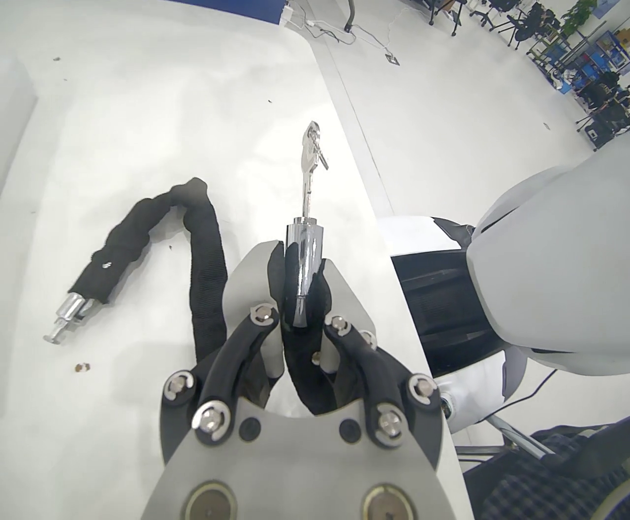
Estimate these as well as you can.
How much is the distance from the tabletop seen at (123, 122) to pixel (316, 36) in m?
2.148 m
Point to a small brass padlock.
There isn't a small brass padlock in this view.
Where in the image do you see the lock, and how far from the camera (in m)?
(305, 241), 0.115 m
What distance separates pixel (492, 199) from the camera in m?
1.645 m
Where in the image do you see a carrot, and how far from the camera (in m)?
I don't see a carrot.
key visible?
Yep
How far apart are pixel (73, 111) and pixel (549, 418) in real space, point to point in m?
1.965 m
